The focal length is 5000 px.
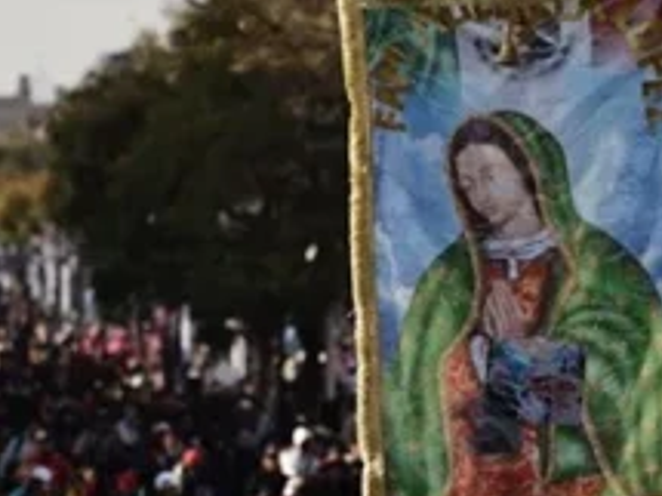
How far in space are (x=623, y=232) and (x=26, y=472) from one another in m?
20.1

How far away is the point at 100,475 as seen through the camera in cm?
4059

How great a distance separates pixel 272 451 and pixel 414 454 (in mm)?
30051

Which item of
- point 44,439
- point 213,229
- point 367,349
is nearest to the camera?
point 367,349

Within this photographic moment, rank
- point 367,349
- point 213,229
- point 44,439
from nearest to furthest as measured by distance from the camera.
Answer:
point 367,349 → point 44,439 → point 213,229

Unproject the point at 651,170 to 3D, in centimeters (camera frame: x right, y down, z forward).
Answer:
(99, -24, 1556)

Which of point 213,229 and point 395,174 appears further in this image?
point 213,229

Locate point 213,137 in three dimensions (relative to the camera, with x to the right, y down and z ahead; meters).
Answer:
(-1.59, -1.51, 67.94)

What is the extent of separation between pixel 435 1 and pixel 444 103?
1.05ft

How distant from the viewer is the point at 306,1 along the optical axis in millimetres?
56536

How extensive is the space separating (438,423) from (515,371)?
0.94 ft

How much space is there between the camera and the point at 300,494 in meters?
30.8

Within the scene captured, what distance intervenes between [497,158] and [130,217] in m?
58.0

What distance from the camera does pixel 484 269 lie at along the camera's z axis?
15.5 metres

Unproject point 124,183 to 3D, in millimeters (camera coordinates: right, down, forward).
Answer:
(-2990, -937, 72506)

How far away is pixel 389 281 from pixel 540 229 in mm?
518

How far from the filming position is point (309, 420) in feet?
198

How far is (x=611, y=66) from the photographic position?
51.8ft

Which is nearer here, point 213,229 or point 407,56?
point 407,56

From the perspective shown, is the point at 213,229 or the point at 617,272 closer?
the point at 617,272

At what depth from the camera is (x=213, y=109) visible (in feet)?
226

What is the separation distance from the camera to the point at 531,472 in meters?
15.5

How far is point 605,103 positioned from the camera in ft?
51.5
